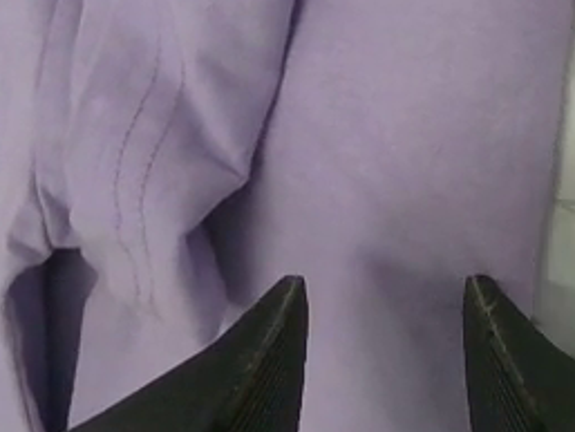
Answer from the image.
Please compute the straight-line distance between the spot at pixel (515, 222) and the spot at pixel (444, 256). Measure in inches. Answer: 0.7 inches
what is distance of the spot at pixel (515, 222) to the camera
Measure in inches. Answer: 5.8 inches
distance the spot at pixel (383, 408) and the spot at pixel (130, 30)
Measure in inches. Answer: 4.2 inches
